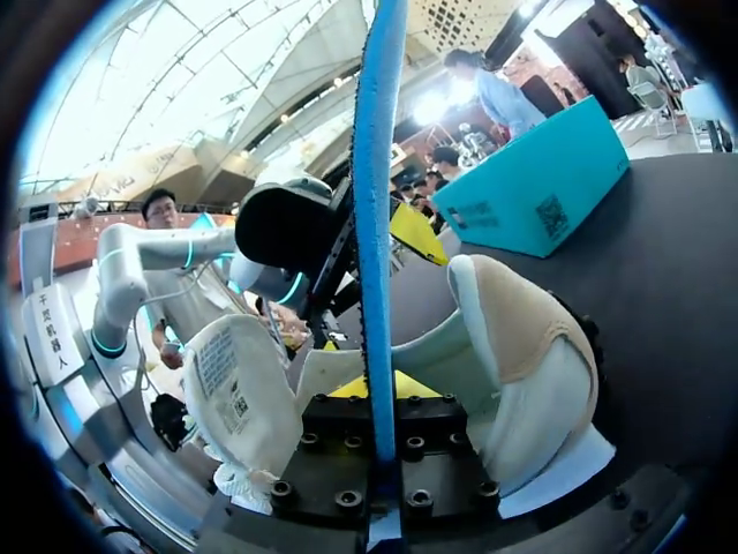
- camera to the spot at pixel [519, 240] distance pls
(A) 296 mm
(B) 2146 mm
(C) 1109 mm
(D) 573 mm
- A
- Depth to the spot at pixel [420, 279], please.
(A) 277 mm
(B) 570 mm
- B
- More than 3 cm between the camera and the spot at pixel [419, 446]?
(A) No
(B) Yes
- B
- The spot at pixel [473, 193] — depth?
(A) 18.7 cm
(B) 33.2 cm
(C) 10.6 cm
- B
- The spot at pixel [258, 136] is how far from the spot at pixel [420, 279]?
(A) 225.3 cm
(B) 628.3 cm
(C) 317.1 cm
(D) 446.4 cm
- B
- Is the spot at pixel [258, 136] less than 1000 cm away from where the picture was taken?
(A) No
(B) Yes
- B
